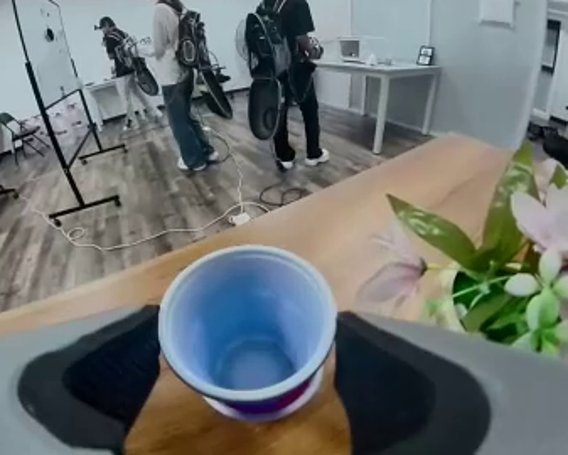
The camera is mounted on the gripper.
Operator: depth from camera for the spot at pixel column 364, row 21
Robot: 253.0 centimeters
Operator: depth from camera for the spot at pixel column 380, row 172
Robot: 44.6 centimeters
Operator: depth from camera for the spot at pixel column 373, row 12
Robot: 239.3 centimeters
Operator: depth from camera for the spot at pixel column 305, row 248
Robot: 31.3 centimeters
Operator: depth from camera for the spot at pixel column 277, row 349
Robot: 13.3 centimeters
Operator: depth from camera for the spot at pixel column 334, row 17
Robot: 280.7 centimeters
